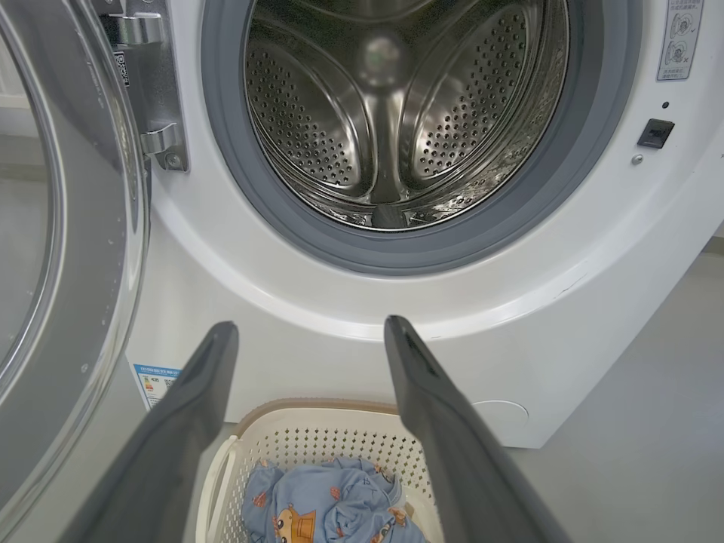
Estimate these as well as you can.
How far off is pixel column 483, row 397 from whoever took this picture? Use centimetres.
48 centimetres
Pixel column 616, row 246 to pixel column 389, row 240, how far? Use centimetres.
20 centimetres
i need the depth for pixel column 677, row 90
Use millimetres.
281 millimetres
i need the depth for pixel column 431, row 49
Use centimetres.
51 centimetres
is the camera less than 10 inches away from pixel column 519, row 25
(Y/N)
N
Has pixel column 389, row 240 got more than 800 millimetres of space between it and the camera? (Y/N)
N
